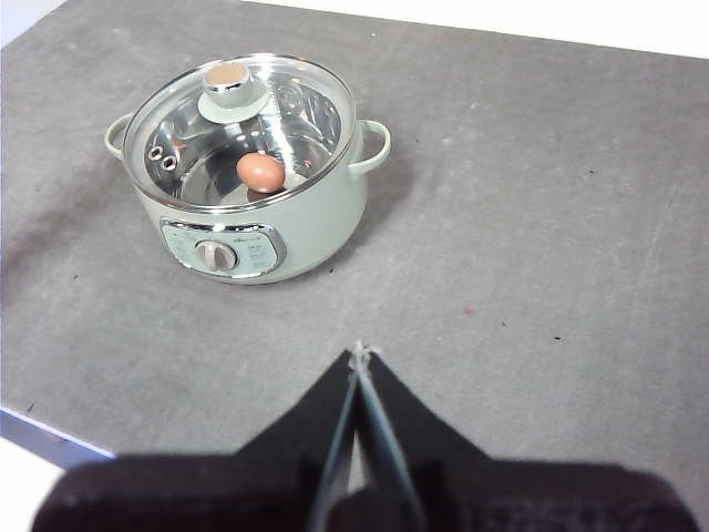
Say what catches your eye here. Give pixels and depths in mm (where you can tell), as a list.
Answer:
- pot [254,222]: 456 mm
- reddish-brown egg [261,173]: 520 mm
- lid [238,129]

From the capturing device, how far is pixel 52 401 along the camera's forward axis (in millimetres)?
492

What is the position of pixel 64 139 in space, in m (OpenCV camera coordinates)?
(-0.428, -0.180, 0.720)

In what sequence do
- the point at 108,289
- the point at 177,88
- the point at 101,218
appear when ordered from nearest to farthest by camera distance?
1. the point at 177,88
2. the point at 108,289
3. the point at 101,218

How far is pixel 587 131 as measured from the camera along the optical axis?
65.3 centimetres

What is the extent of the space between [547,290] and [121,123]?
493mm

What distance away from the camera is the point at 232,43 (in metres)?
0.836

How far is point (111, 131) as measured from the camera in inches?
21.29

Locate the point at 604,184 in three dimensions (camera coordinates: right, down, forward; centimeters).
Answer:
(28.8, -9.6, 59.9)

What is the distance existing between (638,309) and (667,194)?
16.9 centimetres

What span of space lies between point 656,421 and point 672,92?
0.476 meters

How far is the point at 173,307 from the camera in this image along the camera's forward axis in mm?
545

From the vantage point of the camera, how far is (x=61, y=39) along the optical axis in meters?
0.883

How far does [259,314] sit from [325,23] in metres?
0.564

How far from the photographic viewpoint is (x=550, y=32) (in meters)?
0.778

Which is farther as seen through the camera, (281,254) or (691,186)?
(691,186)

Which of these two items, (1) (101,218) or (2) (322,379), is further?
(1) (101,218)

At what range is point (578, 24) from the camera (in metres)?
0.754
